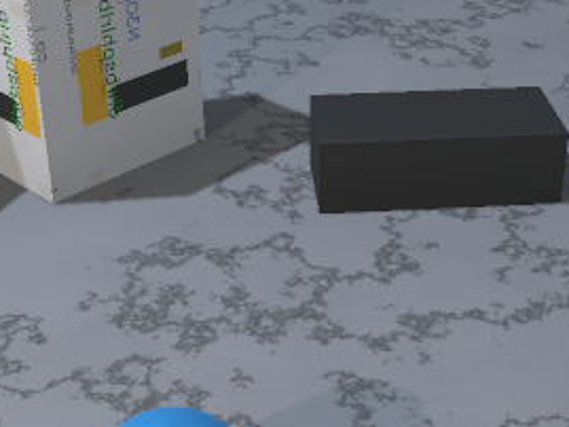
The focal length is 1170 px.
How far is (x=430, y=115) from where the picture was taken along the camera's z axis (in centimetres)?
57.7

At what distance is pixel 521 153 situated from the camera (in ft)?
1.847

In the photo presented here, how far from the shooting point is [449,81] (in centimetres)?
71.1

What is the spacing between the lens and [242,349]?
0.478m

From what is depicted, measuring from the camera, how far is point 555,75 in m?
0.718
